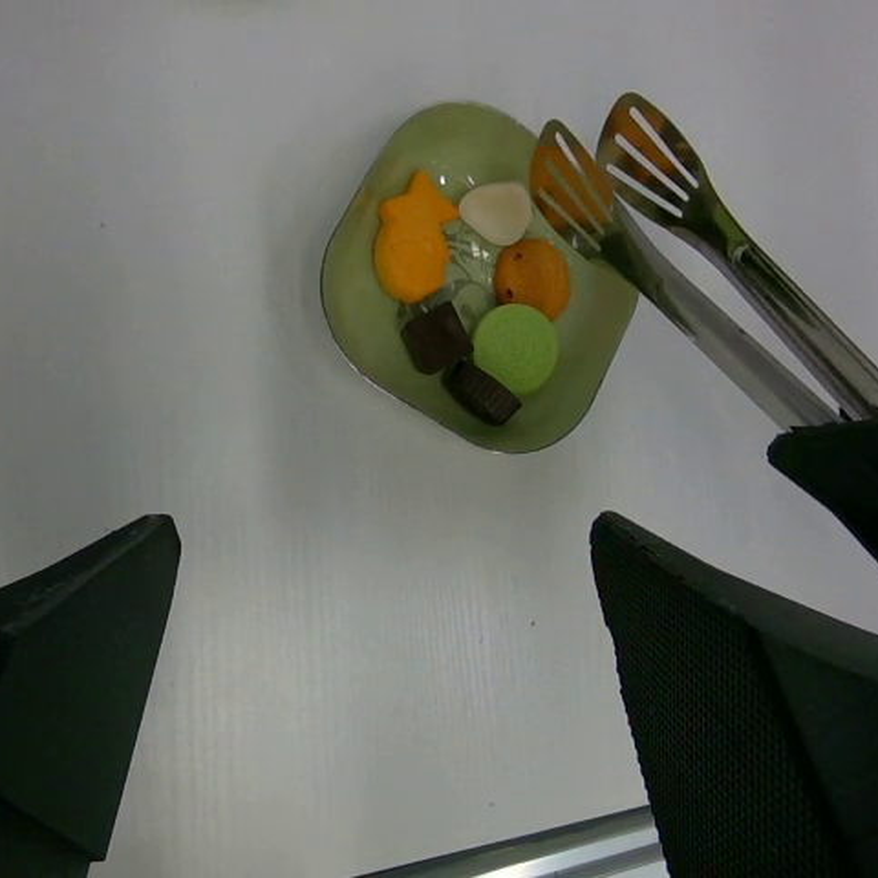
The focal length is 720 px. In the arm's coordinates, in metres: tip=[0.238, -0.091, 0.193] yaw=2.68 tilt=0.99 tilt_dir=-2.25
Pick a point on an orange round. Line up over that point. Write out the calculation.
Orange round: pixel (533, 278)
Where the gripper would land: (257, 516)
Offset right in the picture ≈ 0.132 m
Offset up in the picture ≈ 0.115 m
Picture right, in the arm's axes = (cos(yaw), sin(yaw)) = (cos(2.68), sin(2.68)) = (-0.895, 0.445)
Picture up, in the arm's axes = (-sin(yaw), cos(yaw)) = (-0.445, -0.895)
Move = offset right · picture right + offset up · picture up = 0.132 · (-0.895, 0.445) + 0.115 · (-0.445, -0.895) = (-0.169, -0.044) m
Target = tip + move = (0.238, -0.091) + (-0.169, -0.044) = (0.069, -0.135) m
Distance to move = √((-0.169)² + (-0.044)²) = 0.175 m
Lined up to begin with (within 0.02 m)? 0.175 ≥ 0.02, so no
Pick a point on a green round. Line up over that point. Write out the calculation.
Green round: pixel (514, 346)
Where the gripper would land: (257, 516)
Offset right in the picture ≈ 0.120 m
Offset up in the picture ≈ 0.080 m
Picture right, in the arm's axes = (cos(yaw), sin(yaw)) = (cos(2.68), sin(2.68)) = (-0.895, 0.445)
Picture up, in the arm's axes = (-sin(yaw), cos(yaw)) = (-0.445, -0.895)
Move = offset right · picture right + offset up · picture up = 0.120 · (-0.895, 0.445) + 0.080 · (-0.445, -0.895) = (-0.143, -0.018) m
Target = tip + move = (0.238, -0.091) + (-0.143, -0.018) = (0.095, -0.109) m
Distance to move = √((-0.143)² + (-0.018)²) = 0.144 m
Lined up to begin with (within 0.02 m)? 0.144 ≥ 0.02, so no
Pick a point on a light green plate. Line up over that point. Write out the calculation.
Light green plate: pixel (353, 300)
Where the gripper would land: (257, 516)
Offset right in the picture ≈ 0.041 m
Offset up in the picture ≈ 0.097 m
Picture right, in the arm's axes = (cos(yaw), sin(yaw)) = (cos(2.68), sin(2.68)) = (-0.895, 0.445)
Picture up, in the arm's axes = (-sin(yaw), cos(yaw)) = (-0.445, -0.895)
Move = offset right · picture right + offset up · picture up = 0.041 · (-0.895, 0.445) + 0.097 · (-0.445, -0.895) = (-0.080, -0.069) m
Target = tip + move = (0.238, -0.091) + (-0.080, -0.069) = (0.158, -0.160) m
Distance to move = √((-0.080)² + (-0.069)²) = 0.106 m
Lined up to begin with (within 0.02 m)? 0.106 ≥ 0.02, so no
